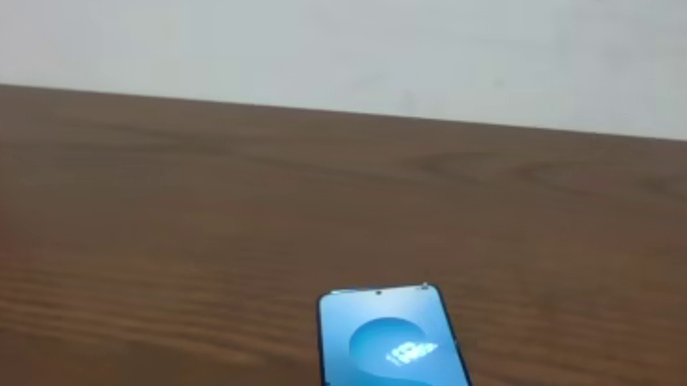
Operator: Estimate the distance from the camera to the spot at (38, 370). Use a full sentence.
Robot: The spot at (38, 370) lies at roughly 331 mm from the camera.
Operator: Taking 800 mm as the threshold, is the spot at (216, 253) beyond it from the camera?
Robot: no
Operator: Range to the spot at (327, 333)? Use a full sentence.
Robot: The photo places the spot at (327, 333) at a depth of 337 mm.
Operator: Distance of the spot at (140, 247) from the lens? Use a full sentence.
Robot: The camera is separated from the spot at (140, 247) by 428 mm.
